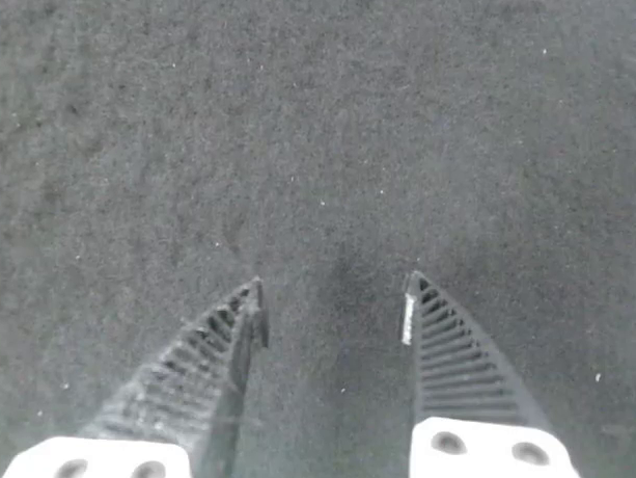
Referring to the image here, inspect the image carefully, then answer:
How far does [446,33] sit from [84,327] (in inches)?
6.52

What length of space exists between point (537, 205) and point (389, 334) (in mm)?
70

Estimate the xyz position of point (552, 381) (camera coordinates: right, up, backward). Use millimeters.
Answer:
(77, -47, -157)

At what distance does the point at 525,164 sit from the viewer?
17.0 cm

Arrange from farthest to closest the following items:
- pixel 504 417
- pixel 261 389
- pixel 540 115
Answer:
pixel 540 115 > pixel 261 389 > pixel 504 417

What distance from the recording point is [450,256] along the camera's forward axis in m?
0.16

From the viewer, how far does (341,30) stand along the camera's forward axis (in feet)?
0.58

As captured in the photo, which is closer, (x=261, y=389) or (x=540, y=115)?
(x=261, y=389)

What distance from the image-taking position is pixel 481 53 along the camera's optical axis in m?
0.18

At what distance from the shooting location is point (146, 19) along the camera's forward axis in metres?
0.17

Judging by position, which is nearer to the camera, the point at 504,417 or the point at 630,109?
the point at 504,417

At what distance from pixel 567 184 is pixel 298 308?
10.5 centimetres

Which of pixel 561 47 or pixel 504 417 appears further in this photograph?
pixel 561 47

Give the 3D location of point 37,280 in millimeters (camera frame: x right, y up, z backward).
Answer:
(-94, -14, -157)

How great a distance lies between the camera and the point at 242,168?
165 mm

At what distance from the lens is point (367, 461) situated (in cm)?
15.1

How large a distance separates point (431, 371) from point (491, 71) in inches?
4.96

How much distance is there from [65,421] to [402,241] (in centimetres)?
12.4

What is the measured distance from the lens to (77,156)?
164 millimetres

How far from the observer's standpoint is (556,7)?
18.1 cm

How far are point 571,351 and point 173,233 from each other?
139 millimetres

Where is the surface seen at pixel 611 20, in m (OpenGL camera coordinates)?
(0.113, 0.084, -0.181)

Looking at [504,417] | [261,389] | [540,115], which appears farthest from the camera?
[540,115]
